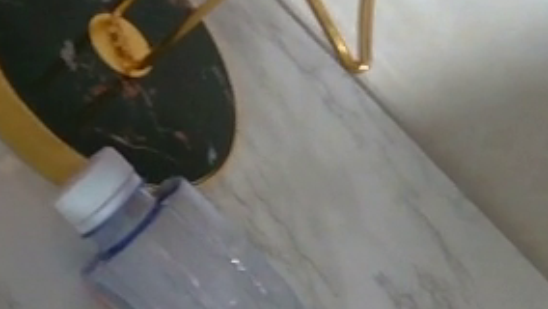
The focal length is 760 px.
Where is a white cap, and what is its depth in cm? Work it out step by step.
Position in the image: (95, 194)
Opposite edges: (67, 220), (126, 161)
Apparent span = √((126 - 67)² + (220 - 161)²) = 83 px
Physical span ≈ 3.1 cm
Distance from the camera = focal length · physical span / apparent span = 760 · 3.1 / 83 = 28.4 cm
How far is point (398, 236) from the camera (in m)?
0.515
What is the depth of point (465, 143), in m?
0.614
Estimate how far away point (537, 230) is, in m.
0.666
